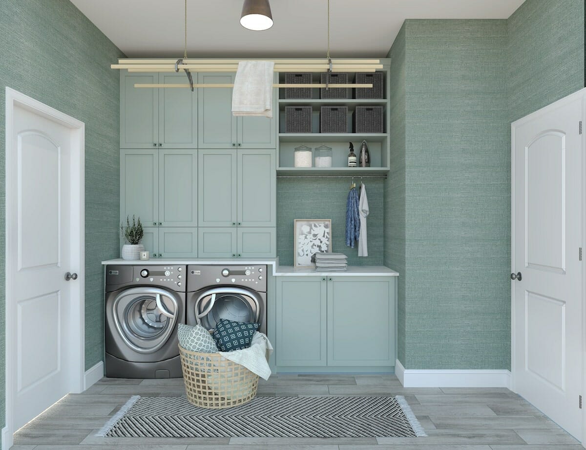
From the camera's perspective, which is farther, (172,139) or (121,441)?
(172,139)

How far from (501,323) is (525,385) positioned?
0.47m

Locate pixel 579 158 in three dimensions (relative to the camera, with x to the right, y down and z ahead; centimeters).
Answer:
(170, -39, 256)

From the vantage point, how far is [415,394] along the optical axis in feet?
10.8

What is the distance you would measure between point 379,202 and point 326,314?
1.30m

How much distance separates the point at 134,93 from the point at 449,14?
9.07ft

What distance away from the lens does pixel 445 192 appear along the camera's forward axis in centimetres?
342

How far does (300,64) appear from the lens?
2.99 meters

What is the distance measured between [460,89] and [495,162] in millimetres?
642

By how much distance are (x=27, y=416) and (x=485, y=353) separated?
329cm

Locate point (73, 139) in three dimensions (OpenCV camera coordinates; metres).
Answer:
(-1.66, -0.65, 3.27)

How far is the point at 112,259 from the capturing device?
12.4 ft

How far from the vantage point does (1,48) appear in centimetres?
241

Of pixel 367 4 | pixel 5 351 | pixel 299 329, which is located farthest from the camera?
pixel 299 329

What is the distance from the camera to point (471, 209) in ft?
11.2

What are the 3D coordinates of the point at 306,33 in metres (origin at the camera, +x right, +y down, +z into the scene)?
(0.12, -1.61, 3.62)

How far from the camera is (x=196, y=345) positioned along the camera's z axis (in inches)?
120

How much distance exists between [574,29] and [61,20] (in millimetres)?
3354

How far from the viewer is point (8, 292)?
2.46 meters

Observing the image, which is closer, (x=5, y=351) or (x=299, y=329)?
(x=5, y=351)

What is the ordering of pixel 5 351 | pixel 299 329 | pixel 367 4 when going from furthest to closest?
1. pixel 299 329
2. pixel 367 4
3. pixel 5 351

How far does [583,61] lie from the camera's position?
2.53 m

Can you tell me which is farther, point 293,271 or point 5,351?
point 293,271
